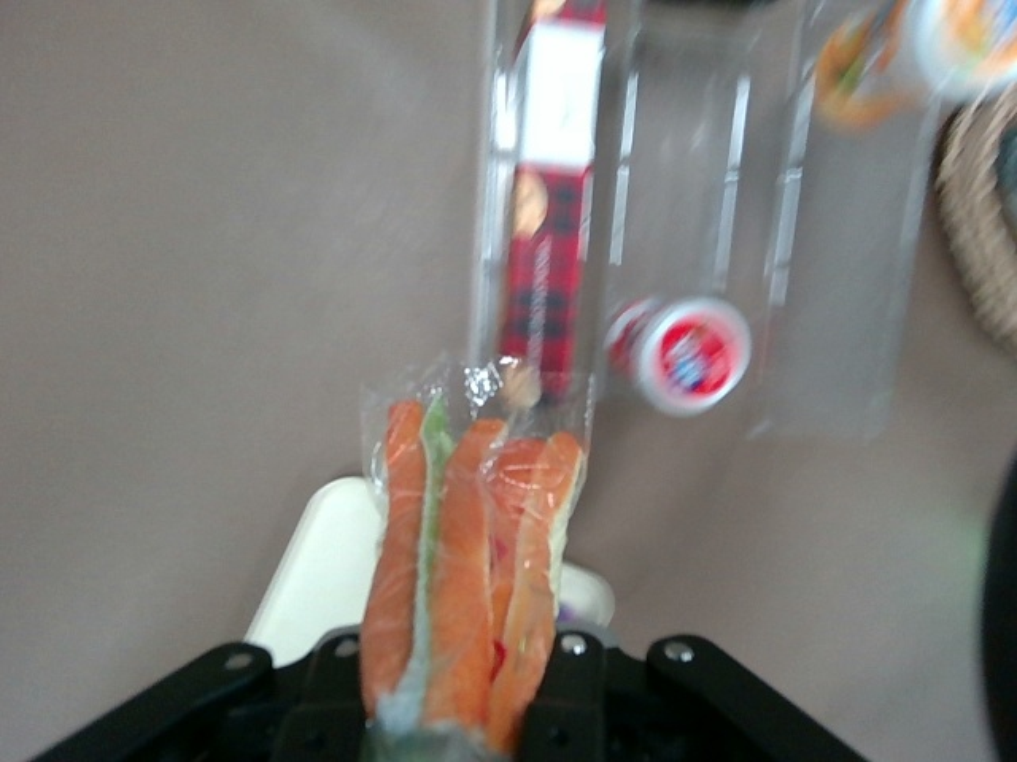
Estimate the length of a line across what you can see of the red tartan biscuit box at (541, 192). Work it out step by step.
Physical size ≈ 4.5 cm
Opposite edges: (514, 190), (590, 197)
Size in pixels = √((590 − 514)² + (197 − 190)²) = 76 px
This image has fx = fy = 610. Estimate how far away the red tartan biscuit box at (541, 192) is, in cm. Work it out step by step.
Distance = focal length × physical size / size in pixels = 610 × 4.5 / 76 = 36.1 cm
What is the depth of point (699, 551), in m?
0.53
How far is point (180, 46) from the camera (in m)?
0.42
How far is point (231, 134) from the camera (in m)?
0.44
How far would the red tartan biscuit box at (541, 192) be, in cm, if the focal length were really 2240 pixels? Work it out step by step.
Distance = focal length × physical size / size in pixels = 2240 × 4.5 / 76 = 132.6 cm
